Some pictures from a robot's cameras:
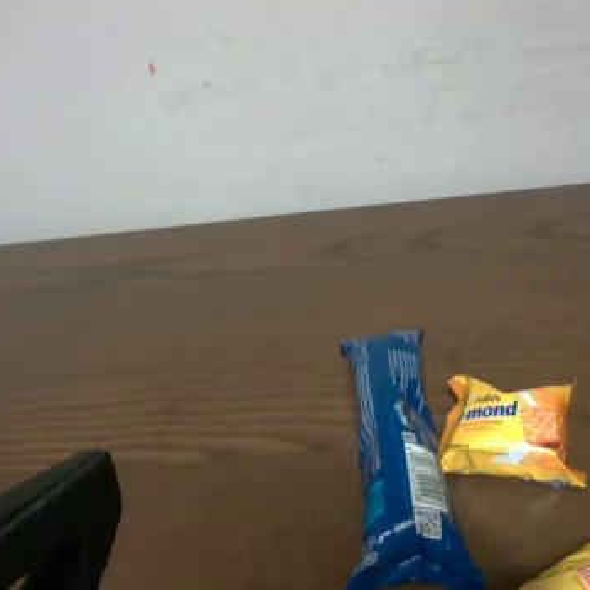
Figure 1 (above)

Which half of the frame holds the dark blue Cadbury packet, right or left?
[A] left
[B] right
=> B
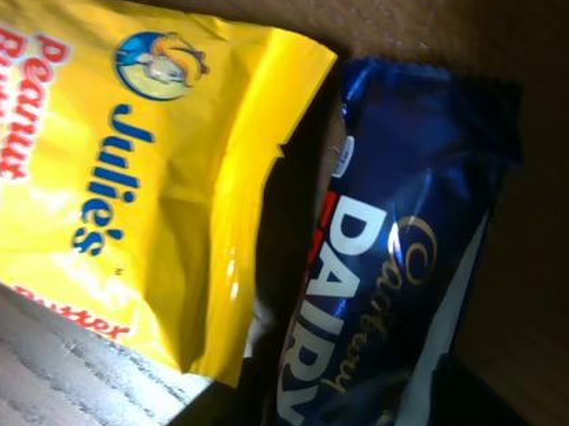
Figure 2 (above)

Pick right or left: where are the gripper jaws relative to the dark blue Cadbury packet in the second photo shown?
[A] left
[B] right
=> A
